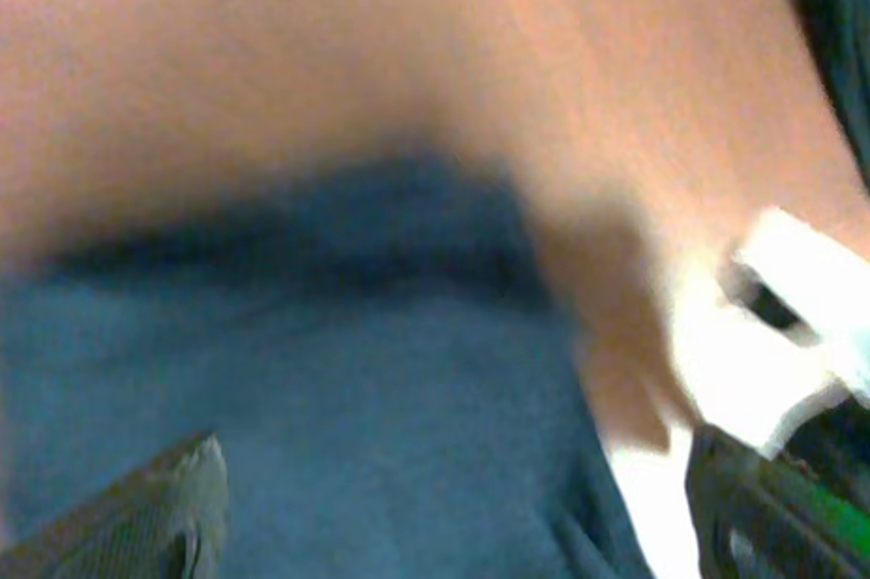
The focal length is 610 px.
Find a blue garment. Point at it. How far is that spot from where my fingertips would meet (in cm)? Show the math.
Where the fingertips would meet: at (456, 458), depth ≈ 9.5 cm
Blue garment: at (332, 325), depth ≈ 28.5 cm
Ahead = object depth - fingertip depth = 28.5 - 9.5 = 19.0 cm
Right of the fingertips ≈ -6.0 cm
Down from the fingertips ≈ 0.5 cm
Total distance = sqrt(ahead^2 + right^2 + down^2) = sqrt(19.0^2 + (-6.0)^2 + 0.5^2) = 19.9 cm
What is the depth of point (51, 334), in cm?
25.1
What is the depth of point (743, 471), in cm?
7.8
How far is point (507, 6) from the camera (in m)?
0.329
